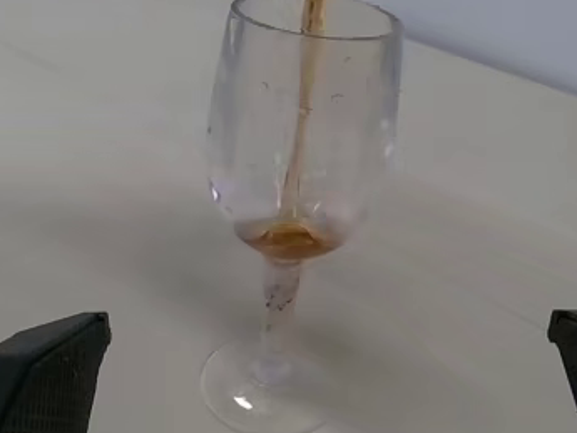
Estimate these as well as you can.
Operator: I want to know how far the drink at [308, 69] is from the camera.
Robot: 21.5cm.
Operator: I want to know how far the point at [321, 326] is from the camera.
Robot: 36.3cm.
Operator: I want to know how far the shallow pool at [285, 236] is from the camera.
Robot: 24.6cm.
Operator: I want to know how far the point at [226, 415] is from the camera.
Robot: 30.4cm.
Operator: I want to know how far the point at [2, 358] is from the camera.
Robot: 7.4cm.
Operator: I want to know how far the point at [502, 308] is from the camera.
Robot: 39.7cm.
